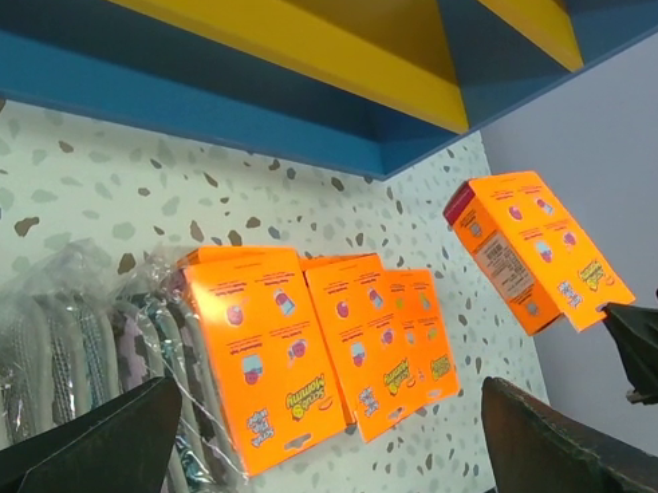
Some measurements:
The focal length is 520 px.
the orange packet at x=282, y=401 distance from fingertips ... 25 cm
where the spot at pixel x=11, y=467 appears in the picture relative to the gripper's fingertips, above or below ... below
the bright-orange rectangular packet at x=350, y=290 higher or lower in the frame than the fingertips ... higher
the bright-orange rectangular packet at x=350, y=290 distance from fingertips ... 32 cm
